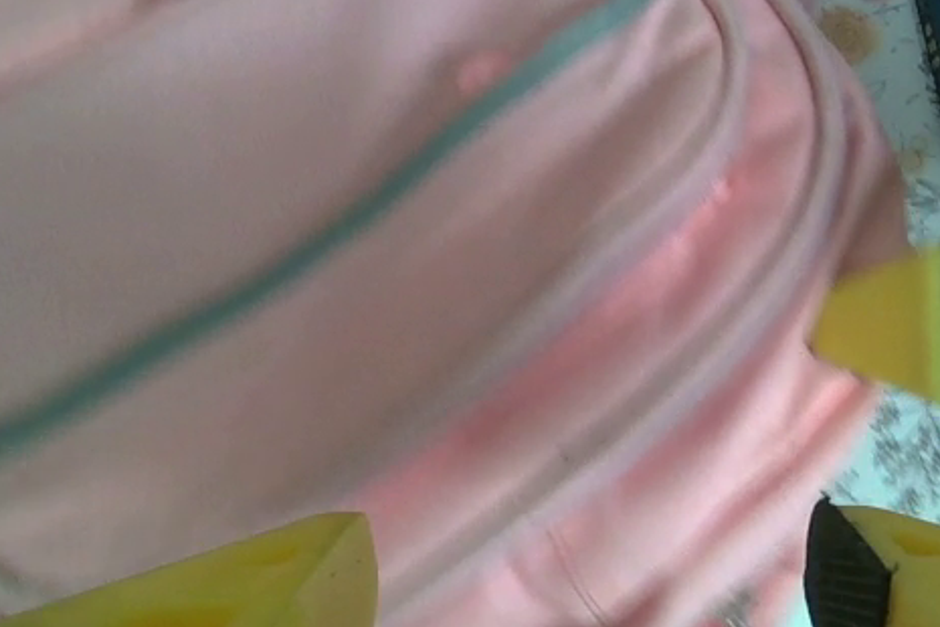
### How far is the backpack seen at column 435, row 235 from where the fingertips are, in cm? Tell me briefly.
Roughly 11 cm.

